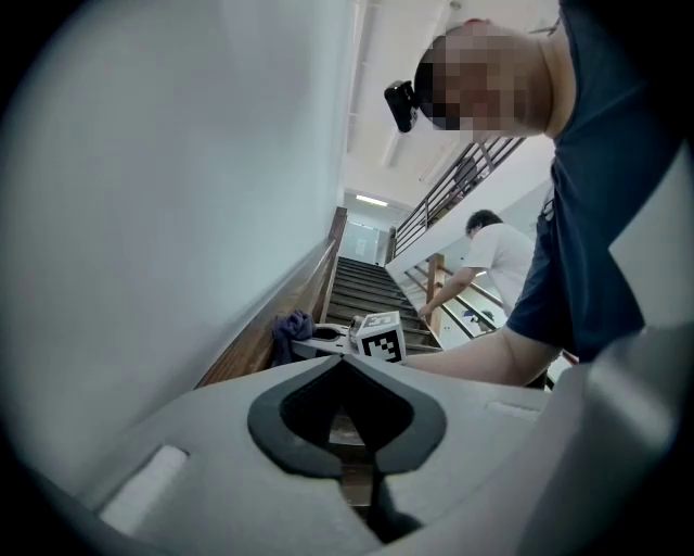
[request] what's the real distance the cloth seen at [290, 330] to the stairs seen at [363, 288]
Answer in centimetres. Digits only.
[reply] 223.2
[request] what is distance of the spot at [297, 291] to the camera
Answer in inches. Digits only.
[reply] 16.3
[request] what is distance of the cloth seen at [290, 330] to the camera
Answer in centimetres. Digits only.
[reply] 25.5
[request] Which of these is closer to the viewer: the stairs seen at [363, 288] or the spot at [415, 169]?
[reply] stairs seen at [363, 288]
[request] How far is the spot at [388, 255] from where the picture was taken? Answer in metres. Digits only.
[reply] 3.884
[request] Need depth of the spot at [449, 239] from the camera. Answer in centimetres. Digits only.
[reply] 171.4
